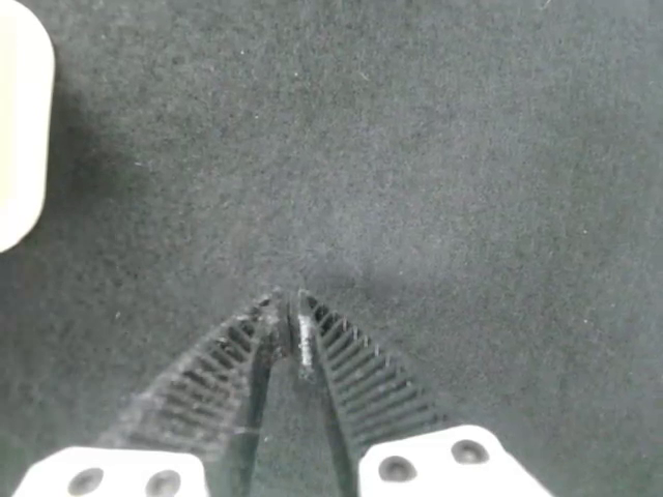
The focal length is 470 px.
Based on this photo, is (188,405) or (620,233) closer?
(188,405)

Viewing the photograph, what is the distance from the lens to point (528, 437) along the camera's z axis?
14.7cm

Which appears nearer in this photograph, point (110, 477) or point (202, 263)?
point (110, 477)

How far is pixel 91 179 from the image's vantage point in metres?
0.136

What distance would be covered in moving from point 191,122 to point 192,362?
0.073 m

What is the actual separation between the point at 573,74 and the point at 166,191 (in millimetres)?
134

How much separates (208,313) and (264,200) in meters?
0.037

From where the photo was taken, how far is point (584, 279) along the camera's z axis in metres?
0.151

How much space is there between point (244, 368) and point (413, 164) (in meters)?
0.082

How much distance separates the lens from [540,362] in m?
0.149

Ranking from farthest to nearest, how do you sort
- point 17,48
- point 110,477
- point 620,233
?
point 620,233 > point 17,48 > point 110,477

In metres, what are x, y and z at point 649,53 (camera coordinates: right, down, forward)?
(0.109, -0.063, 0.157)

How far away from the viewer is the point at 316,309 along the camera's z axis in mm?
122

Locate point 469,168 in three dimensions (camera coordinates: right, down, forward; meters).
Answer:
(0.045, -0.023, 0.148)

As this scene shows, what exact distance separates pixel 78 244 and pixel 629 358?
0.173 metres

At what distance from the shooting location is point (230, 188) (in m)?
0.140

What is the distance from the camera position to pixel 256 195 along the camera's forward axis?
0.141m

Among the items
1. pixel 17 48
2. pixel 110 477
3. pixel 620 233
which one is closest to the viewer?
pixel 110 477

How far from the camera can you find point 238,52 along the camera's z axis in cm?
14.2

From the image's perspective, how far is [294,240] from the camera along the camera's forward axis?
0.141 metres

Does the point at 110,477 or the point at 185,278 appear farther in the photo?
the point at 185,278

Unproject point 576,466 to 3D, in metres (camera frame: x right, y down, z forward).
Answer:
(0.079, 0.071, 0.148)
